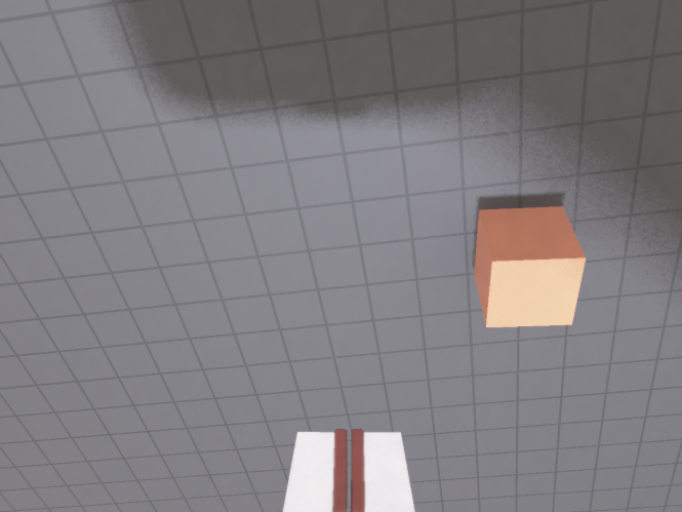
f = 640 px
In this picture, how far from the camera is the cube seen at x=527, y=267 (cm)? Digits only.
18.1

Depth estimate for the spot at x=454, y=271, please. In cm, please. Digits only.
21.6

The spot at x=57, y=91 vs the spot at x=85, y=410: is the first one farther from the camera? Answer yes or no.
No.

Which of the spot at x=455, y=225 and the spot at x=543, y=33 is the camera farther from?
spot at x=455, y=225

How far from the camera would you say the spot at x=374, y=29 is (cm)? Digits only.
16.7

